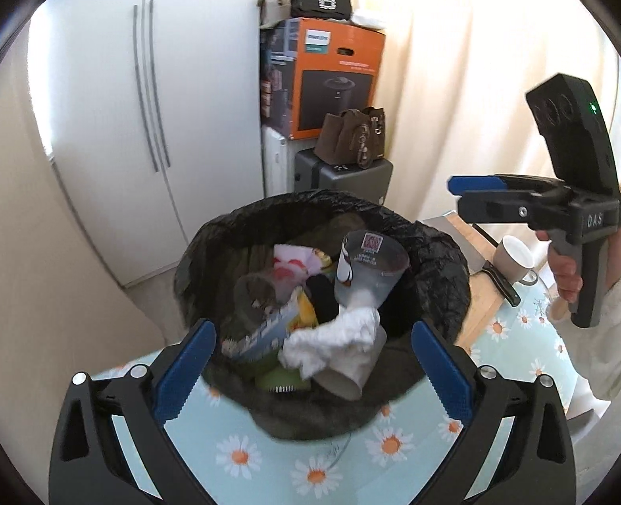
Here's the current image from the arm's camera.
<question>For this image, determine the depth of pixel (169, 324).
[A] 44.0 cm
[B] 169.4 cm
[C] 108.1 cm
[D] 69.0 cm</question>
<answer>C</answer>
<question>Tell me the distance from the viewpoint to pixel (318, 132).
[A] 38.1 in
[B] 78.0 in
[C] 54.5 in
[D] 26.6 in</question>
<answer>A</answer>
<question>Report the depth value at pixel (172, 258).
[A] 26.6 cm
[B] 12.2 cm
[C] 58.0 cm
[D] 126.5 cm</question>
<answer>D</answer>
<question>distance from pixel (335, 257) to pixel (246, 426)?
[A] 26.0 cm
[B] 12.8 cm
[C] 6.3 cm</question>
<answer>A</answer>
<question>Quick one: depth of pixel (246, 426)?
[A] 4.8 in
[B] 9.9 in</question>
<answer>B</answer>
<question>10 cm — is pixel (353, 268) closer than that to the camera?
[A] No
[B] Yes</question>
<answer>A</answer>
